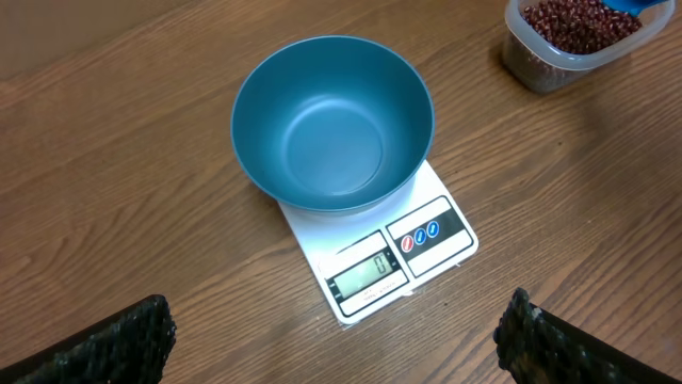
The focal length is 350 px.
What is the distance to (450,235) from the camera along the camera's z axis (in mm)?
330

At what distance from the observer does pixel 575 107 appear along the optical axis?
0.396 meters

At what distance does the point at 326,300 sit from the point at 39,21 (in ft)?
1.547

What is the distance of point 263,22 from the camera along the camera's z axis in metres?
0.463

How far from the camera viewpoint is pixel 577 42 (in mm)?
368

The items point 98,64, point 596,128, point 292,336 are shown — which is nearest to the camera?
point 292,336

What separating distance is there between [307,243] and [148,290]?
16.5cm

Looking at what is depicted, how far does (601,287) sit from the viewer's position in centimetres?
32.3

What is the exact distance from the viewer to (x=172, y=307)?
0.331 m

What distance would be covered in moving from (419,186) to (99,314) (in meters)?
0.335

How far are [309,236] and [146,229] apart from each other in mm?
177

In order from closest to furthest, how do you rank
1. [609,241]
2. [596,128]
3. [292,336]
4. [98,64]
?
1. [292,336]
2. [609,241]
3. [596,128]
4. [98,64]

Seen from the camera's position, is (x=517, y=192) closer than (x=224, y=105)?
Yes

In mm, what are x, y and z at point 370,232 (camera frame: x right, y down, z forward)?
(27, 37, 330)

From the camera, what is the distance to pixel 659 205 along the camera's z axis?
1.148ft

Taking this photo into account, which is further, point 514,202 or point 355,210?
point 514,202

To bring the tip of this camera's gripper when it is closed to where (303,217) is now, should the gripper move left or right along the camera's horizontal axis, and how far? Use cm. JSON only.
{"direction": "left", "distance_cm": 3.7}

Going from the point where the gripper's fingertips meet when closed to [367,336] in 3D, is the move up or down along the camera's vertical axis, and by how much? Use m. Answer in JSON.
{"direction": "down", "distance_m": 0.098}

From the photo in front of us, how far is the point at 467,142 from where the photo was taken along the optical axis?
0.385 metres

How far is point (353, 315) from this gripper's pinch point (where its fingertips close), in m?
0.228

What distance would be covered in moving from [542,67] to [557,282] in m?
0.221

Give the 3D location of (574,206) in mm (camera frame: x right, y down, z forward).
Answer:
(239, 14, 353)

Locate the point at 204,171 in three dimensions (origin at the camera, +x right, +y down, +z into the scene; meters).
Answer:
(-0.153, -0.024, 0.384)

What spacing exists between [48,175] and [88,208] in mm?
72

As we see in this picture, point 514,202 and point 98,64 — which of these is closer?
point 514,202

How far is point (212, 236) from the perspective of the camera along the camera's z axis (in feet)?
1.168

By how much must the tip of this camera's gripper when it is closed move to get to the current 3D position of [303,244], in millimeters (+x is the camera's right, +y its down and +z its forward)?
(-36, 15, 233)
